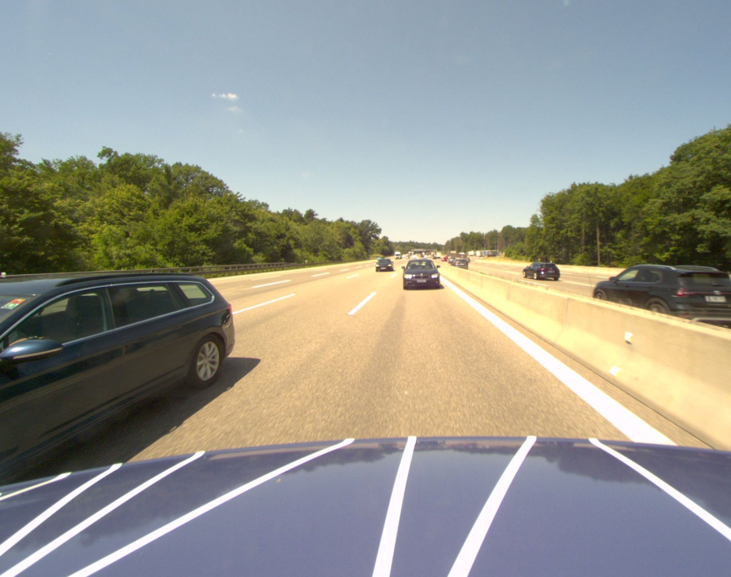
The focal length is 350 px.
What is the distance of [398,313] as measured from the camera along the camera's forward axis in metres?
10.4

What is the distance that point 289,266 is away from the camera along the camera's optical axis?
55.8 metres

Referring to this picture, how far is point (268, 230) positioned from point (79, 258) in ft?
105

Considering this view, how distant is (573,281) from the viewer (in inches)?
935

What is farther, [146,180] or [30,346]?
[146,180]

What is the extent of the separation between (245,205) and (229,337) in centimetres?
5857

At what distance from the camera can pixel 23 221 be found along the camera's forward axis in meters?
23.9

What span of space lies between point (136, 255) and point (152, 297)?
35.7 metres

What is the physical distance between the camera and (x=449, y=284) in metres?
19.7

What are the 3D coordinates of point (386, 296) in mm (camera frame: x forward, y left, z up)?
(14919, -1009, -306)

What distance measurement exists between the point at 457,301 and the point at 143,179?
8261 cm

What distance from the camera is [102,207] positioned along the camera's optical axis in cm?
4957

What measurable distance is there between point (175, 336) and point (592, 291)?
819 inches

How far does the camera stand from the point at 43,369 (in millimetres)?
2725

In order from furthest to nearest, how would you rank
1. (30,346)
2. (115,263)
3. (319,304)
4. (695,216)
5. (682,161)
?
(682,161) → (695,216) → (115,263) → (319,304) → (30,346)

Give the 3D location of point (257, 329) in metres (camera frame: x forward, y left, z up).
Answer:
(9.17, 2.52, -0.95)

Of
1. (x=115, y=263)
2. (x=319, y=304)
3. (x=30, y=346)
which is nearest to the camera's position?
(x=30, y=346)

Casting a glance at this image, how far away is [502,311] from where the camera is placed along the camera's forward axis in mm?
8771

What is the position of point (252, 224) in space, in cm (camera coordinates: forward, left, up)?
(5691, 1694, 1003)

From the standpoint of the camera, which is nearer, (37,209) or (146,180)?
(37,209)

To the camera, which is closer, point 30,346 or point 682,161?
point 30,346

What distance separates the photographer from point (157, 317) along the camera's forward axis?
4614 mm

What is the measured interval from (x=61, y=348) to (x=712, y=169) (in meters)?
64.5
